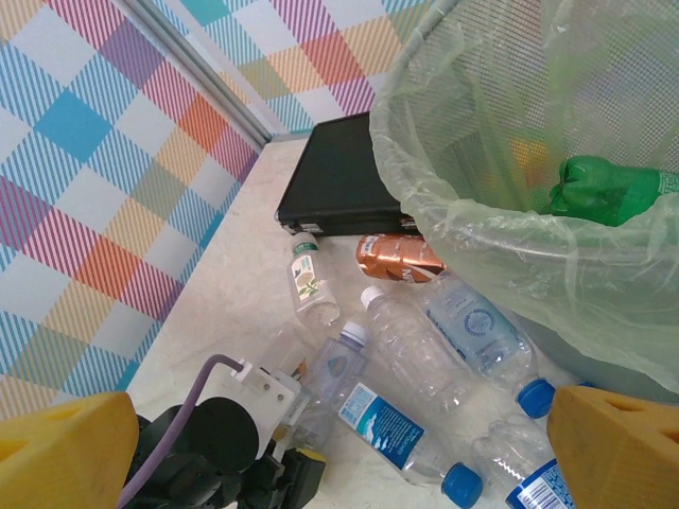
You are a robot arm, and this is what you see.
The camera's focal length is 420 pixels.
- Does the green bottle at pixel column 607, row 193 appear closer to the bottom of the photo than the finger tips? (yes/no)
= No
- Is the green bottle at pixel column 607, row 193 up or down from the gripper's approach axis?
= down
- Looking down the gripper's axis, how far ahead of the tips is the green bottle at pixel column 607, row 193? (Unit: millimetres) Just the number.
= 283
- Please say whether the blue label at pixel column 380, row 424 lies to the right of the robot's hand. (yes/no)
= Yes
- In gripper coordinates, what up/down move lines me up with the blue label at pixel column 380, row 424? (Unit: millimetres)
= down by 245
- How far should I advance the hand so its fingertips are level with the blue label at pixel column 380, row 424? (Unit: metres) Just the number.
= 0.215
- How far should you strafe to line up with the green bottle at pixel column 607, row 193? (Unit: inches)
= right by 9.3
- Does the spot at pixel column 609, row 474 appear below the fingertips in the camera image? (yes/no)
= Yes
